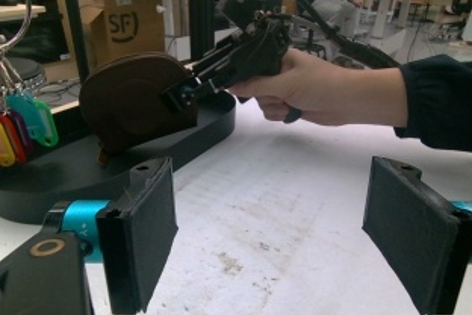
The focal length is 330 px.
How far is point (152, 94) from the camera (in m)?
0.31
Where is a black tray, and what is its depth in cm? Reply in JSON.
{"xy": [62, 174], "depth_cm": 30.8}
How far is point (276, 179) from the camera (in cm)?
31.9
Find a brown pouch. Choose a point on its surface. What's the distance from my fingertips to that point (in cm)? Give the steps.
Where the fingertips would meet: at (272, 195), depth: about 11.2 cm
Brown pouch: at (129, 118), depth: about 31.8 cm
Ahead = object depth - fingertip depth = 31.8 - 11.2 = 20.6 cm
Right of the fingertips: about -11.9 cm
Down from the fingertips: about -6.2 cm
Distance = sqrt(ahead^2 + right^2 + down^2) = sqrt(20.6^2 + (-11.9)^2 + (-6.2)^2) = 24.6 cm
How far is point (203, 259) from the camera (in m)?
0.23
